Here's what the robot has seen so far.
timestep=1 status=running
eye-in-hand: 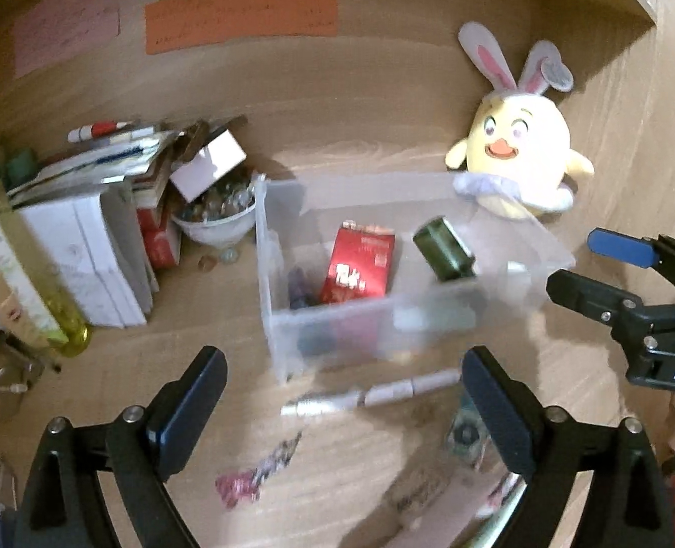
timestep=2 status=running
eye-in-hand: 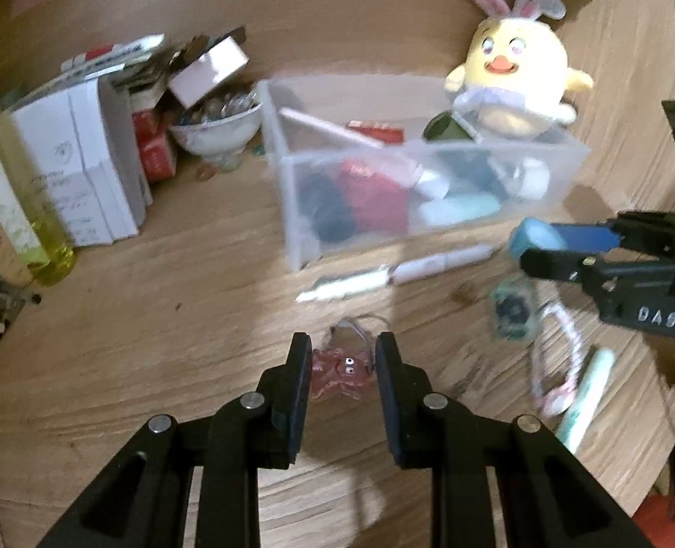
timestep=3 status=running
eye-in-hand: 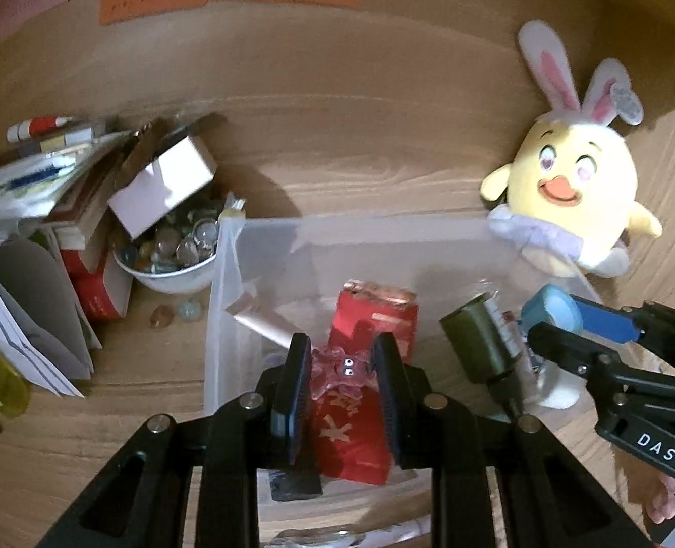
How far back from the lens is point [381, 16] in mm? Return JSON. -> {"result_mm": 184}
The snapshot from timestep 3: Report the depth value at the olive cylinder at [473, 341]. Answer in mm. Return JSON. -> {"result_mm": 177}
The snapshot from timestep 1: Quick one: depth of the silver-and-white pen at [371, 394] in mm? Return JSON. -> {"result_mm": 204}
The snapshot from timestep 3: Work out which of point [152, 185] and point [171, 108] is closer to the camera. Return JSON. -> {"result": "point [152, 185]"}
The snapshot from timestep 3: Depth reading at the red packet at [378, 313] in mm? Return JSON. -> {"result_mm": 201}
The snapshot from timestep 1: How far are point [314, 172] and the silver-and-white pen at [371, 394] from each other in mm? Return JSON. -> {"result_mm": 285}
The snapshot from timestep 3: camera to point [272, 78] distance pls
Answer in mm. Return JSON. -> {"result_mm": 205}
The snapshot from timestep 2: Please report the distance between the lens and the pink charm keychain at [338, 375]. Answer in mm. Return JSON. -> {"result_mm": 120}
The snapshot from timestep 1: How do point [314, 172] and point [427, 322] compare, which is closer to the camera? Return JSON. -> {"result": "point [427, 322]"}
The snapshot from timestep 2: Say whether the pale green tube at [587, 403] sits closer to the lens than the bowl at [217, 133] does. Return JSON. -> {"result": true}
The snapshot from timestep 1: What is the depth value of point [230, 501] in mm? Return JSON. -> {"result_mm": 148}
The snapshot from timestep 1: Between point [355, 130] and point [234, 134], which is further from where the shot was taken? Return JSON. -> {"result": "point [355, 130]"}
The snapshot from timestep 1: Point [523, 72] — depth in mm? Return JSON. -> {"result_mm": 307}
